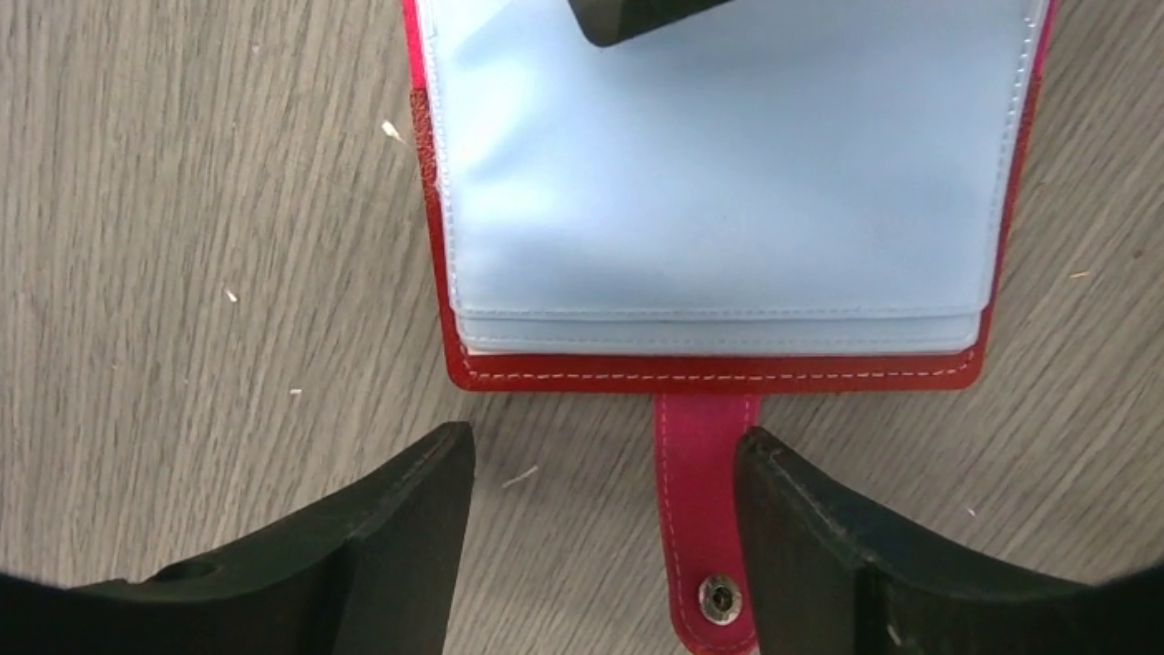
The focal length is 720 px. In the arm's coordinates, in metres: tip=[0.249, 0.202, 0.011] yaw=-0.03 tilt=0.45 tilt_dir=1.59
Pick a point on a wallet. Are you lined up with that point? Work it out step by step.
Wallet: at (720, 188)
Where the gripper would land: (597, 431)
Offset right in the image ≈ 0.021 m
Offset up in the image ≈ 0.055 m
Image right, in the arm's axes = (cos(yaw), sin(yaw)) = (cos(-0.03), sin(-0.03)) = (1.000, -0.030)
Image up, in the arm's axes = (-sin(yaw), cos(yaw)) = (0.030, 1.000)
Move = offset right × image right + offset up × image up = 0.021 × (1.000, -0.030) + 0.055 × (0.030, 1.000) = (0.023, 0.054) m
Target = tip + move = (0.249, 0.202) + (0.023, 0.054) = (0.272, 0.256) m
Length of the move = √(0.023² + 0.054²) = 0.059 m
Lined up (within 0.02 m)? 0.059 ≥ 0.02, so no
